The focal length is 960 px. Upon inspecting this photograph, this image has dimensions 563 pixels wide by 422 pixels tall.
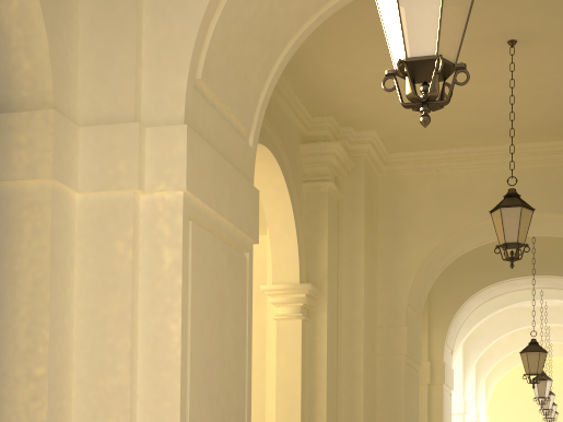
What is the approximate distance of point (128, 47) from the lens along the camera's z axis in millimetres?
6665

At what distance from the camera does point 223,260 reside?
23.0ft

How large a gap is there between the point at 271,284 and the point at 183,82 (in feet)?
22.6

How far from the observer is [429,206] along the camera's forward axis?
14731 mm

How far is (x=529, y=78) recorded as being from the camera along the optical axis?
12.2 m

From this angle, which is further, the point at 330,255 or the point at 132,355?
the point at 330,255

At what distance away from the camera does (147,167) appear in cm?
648

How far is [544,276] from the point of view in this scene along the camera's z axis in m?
18.4

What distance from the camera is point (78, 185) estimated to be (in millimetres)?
6481

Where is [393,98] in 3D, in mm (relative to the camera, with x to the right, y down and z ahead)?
(1442, -1399, 12915)

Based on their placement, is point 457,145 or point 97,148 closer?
point 97,148

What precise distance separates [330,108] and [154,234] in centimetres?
722

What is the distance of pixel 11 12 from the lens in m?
6.42

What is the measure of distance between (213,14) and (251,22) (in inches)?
18.9

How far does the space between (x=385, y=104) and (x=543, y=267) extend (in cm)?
690

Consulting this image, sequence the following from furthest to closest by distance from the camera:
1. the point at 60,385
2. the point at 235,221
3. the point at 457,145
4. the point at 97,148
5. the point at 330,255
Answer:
the point at 457,145 → the point at 330,255 → the point at 235,221 → the point at 97,148 → the point at 60,385

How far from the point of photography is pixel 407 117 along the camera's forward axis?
1351 centimetres

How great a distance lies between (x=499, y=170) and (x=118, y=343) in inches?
375

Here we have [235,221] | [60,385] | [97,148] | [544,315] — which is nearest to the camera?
[60,385]

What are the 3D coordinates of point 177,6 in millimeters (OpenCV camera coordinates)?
(-662, -1284, 6753)

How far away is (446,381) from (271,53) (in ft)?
40.0

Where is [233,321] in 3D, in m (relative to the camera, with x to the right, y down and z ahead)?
(-0.36, 0.81, 7.11)

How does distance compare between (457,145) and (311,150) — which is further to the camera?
(457,145)
